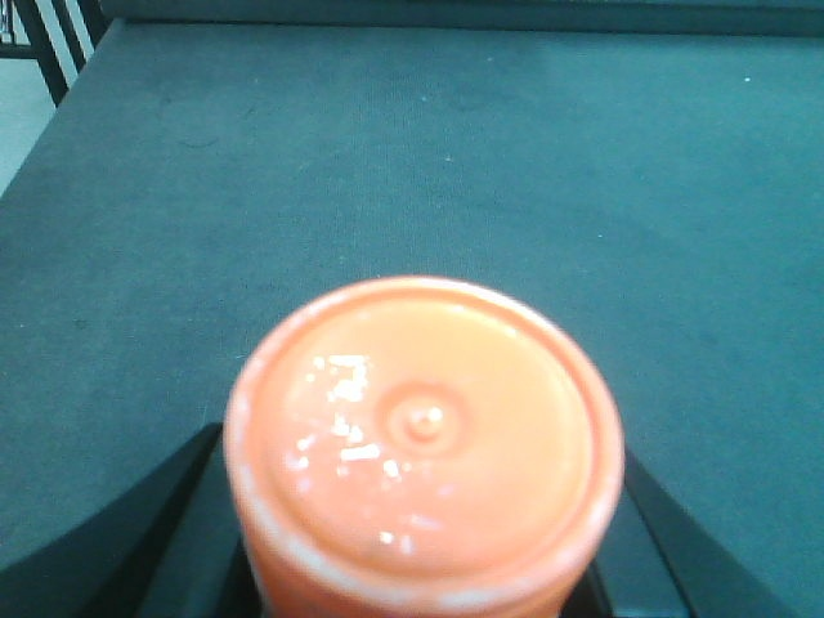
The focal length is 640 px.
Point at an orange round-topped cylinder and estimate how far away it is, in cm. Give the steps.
Position in the image: (425, 444)
Opposite edges: (225, 447), (622, 447)
Size in the image = 622 - 225 = 397 px
True size: about 5.0 cm
Depth = focal length * true size / size in the image = 640 * 5.0 / 397 = 8.1 cm
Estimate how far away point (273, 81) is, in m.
0.75
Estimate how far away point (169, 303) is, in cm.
51.5
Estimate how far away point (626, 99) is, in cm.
73.4
